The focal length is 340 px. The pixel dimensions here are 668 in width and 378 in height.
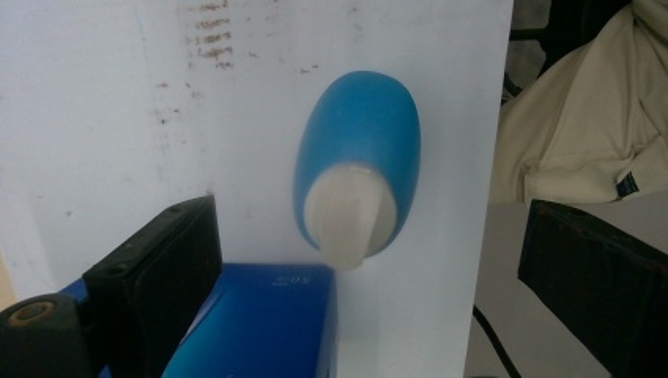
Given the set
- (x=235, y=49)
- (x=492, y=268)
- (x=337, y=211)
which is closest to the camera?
(x=337, y=211)

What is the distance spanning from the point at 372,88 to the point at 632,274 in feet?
0.337

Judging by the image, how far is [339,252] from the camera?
0.118 meters

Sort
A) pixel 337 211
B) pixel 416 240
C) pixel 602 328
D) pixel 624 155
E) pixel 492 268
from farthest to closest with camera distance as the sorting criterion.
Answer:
1. pixel 492 268
2. pixel 624 155
3. pixel 416 240
4. pixel 337 211
5. pixel 602 328

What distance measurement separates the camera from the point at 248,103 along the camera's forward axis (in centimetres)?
30.8

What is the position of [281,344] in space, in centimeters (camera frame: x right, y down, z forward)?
(-3.7, 10.7, 23.7)

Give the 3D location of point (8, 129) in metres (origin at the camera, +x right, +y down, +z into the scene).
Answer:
(-0.305, -0.056, 0.319)

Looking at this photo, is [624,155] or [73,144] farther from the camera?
[624,155]

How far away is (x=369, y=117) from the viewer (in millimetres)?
131

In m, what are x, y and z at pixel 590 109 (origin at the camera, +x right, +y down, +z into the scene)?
(0.298, -0.094, 0.395)

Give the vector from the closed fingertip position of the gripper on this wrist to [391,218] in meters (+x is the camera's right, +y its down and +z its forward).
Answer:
(0.010, 0.002, 0.004)

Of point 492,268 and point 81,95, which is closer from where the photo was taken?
point 81,95

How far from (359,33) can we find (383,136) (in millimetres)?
200

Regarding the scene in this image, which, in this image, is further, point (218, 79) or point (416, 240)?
point (416, 240)

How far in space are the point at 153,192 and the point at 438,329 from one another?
32.5 centimetres

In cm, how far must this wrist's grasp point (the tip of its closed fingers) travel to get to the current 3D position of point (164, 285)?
6.4

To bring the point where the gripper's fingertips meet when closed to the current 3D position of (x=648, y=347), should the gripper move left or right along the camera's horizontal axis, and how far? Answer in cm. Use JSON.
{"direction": "right", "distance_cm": 4.8}

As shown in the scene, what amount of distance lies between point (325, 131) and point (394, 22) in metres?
0.203

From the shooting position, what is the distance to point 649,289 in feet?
0.200

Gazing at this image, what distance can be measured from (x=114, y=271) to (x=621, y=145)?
49.7cm

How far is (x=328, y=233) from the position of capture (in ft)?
0.385

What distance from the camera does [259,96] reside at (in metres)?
0.307

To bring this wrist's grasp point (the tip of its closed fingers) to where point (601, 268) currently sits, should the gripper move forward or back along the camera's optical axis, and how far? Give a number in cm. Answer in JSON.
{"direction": "back", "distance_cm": 4.3}

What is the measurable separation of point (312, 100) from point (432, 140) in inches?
4.59

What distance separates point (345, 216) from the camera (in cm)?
11.5

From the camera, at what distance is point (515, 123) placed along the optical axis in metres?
0.446

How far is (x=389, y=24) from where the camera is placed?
291mm
